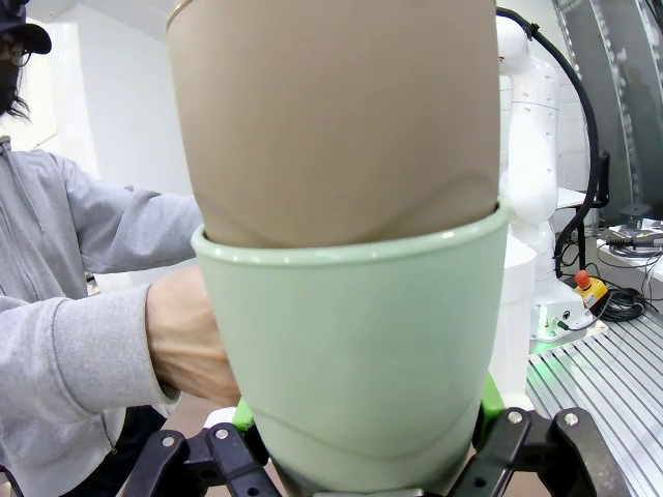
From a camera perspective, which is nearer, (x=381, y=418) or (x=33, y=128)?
(x=381, y=418)

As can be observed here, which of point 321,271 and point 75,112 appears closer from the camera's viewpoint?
point 321,271

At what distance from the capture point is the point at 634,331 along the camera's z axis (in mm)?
670

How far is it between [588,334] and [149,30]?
121.66 inches

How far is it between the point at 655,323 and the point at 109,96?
2.678 metres

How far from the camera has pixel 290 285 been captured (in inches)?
2.47

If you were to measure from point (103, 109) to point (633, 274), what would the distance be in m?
2.540

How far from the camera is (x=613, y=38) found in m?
2.206

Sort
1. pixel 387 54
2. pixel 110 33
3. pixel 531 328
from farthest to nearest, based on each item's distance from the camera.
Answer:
pixel 110 33 → pixel 531 328 → pixel 387 54

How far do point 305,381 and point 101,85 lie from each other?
239.7cm

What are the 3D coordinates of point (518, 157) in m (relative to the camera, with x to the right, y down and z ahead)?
(0.368, -0.196, 0.671)

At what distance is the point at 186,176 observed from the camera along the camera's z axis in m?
2.764

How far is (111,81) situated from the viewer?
1850 millimetres

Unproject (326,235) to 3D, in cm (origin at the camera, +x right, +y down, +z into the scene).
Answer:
(-0.1, -0.3, 6.2)

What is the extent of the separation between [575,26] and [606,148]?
1236 mm

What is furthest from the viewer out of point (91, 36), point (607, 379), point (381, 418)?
point (91, 36)

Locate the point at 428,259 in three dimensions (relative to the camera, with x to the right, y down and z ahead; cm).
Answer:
(1.6, 0.1, 6.0)

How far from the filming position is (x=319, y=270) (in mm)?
60

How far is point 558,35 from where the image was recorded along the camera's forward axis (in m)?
2.833

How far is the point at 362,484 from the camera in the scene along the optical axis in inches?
3.22

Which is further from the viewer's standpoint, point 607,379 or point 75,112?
point 75,112

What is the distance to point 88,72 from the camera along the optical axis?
1.633 metres

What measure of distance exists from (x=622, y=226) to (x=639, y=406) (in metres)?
0.776
